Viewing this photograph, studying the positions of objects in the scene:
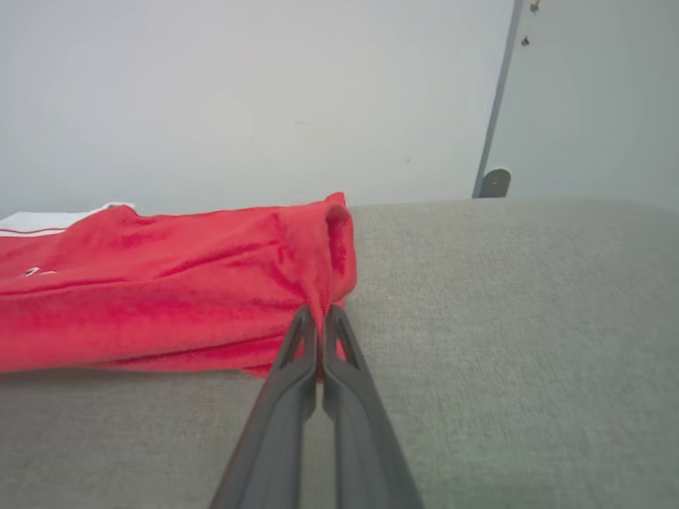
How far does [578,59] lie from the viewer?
44.8 cm

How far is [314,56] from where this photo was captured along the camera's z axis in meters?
0.420

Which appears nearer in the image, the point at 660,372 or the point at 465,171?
the point at 660,372

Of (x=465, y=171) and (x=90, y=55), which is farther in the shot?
(x=465, y=171)

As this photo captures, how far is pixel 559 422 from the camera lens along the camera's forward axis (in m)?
0.189

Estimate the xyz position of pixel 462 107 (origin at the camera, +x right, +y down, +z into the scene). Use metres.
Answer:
(0.160, -0.192, 0.463)

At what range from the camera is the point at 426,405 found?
0.198 m

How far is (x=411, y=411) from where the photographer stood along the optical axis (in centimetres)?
19.6

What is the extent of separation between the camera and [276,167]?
524 millimetres

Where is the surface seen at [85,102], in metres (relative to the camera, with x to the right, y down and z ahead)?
(-0.351, -0.212, 0.451)

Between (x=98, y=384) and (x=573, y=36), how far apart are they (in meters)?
0.606

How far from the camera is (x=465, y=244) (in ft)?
0.974

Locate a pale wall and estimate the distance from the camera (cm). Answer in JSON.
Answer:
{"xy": [146, 92], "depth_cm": 44.4}

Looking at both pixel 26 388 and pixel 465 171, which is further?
pixel 465 171

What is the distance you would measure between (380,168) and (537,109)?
22.7 cm

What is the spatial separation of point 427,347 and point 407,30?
0.363 meters

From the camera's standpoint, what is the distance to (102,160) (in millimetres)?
513

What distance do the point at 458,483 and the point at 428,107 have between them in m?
0.426
